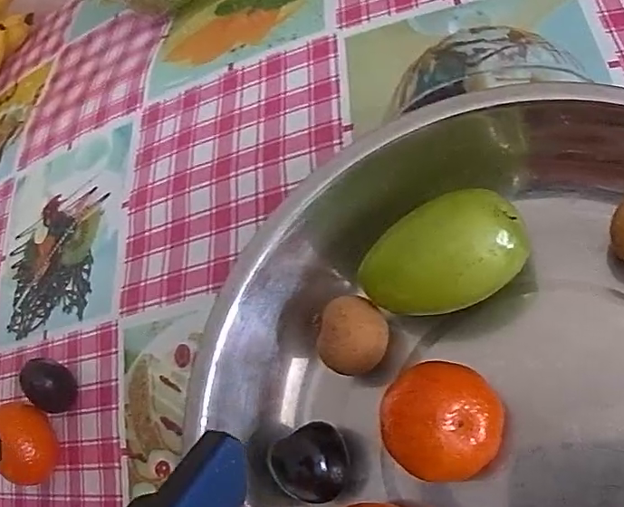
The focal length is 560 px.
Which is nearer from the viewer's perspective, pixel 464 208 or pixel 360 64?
pixel 464 208

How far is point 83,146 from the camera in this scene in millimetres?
327

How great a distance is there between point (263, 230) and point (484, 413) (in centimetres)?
9.7

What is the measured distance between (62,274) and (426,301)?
217mm

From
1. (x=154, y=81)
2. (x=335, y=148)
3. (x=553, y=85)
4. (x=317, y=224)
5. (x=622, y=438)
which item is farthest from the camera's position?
(x=154, y=81)

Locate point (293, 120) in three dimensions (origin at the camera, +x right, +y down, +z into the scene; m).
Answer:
(-0.010, -0.062, 0.257)

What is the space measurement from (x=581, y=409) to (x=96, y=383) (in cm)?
21.5

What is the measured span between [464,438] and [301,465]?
2.19 inches

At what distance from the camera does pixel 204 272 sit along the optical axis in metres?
0.247

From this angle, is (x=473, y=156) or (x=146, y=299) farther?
(x=146, y=299)

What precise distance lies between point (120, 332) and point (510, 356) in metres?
0.179

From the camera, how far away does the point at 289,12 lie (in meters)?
0.290

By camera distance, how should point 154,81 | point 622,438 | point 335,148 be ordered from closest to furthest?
point 622,438
point 335,148
point 154,81

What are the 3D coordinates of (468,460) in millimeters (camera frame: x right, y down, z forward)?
(43, 60, 148)

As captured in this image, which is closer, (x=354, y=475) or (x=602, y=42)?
(x=354, y=475)

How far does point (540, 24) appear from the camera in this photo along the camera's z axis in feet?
0.726

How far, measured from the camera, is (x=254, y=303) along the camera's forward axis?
195 millimetres

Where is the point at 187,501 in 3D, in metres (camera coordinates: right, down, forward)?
(-0.024, 0.043, 0.091)

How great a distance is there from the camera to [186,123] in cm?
29.0

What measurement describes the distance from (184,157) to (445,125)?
147 millimetres

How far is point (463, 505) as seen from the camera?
16.4cm

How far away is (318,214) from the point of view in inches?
7.74

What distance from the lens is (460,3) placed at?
24.4 centimetres
